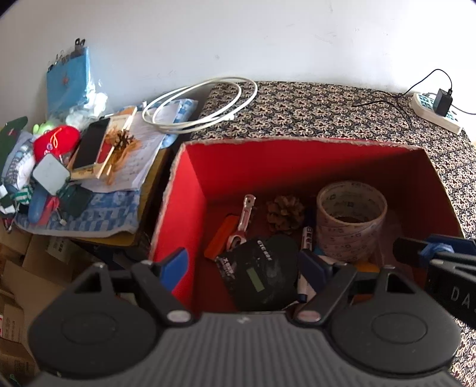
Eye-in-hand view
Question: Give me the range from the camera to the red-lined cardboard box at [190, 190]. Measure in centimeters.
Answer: Depth: 24.6 centimeters.

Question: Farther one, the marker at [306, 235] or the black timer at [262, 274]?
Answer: The marker is further away.

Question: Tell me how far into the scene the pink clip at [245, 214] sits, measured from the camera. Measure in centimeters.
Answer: I'd estimate 28.0 centimeters.

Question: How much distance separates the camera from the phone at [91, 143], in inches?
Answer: About 16.6 inches from the camera.

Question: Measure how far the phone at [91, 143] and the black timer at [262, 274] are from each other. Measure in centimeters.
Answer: Around 48.7 centimeters, point to point.

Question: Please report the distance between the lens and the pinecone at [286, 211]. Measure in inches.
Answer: The pinecone at [286, 211] sits about 10.5 inches away.

